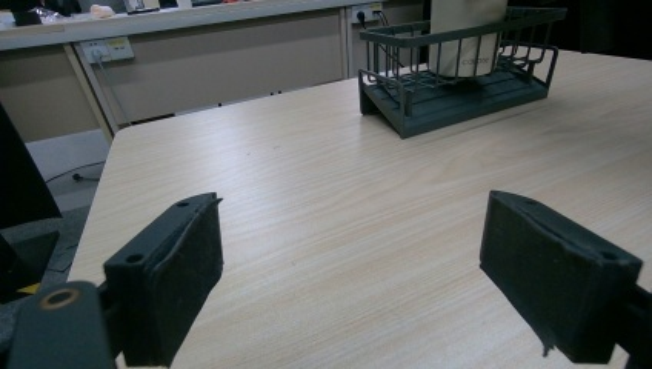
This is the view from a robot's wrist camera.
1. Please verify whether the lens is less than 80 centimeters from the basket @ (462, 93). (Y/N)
Y
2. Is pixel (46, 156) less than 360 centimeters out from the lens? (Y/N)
Y
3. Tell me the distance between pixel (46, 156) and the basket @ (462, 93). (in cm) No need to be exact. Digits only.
181
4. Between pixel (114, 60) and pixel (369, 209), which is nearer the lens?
pixel (369, 209)
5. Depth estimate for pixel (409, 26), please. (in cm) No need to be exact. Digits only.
41
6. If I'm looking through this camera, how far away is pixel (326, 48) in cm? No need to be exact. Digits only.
178
